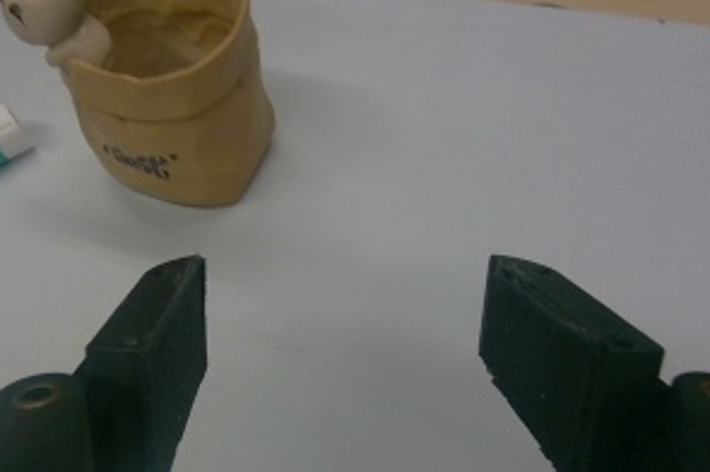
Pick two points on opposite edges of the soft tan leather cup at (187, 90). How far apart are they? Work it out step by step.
Actual size ≈ 7.3 cm
Edge pixels: (71, 90), (263, 90)
Apparent size = 263 − 71 = 192 px
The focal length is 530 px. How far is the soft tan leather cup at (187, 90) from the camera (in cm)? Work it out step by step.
Depth = focal length × actual size / apparent size = 530 × 7.3 / 192 = 20.2 cm
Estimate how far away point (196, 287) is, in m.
0.094
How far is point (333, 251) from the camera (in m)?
0.221
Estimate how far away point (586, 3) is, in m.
0.309
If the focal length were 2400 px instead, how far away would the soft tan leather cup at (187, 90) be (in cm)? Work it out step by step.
Depth = focal length × actual size / apparent size = 2400 × 7.3 / 192 = 91.2 cm
